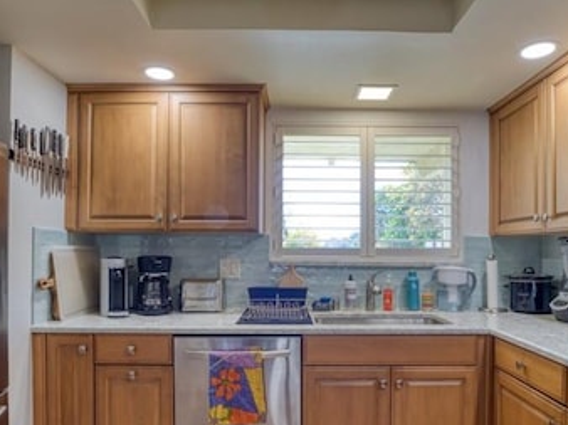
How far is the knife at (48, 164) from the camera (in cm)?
234.4
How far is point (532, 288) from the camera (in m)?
2.775
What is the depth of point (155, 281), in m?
2.717
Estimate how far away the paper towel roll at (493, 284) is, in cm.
292.0
